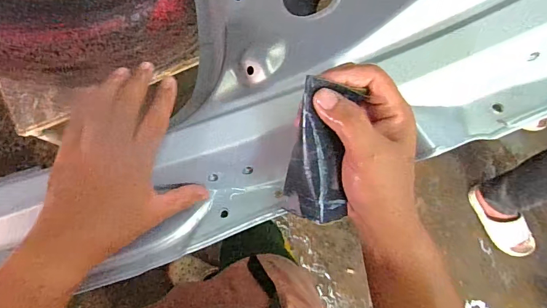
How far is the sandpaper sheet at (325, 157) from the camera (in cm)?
30.0
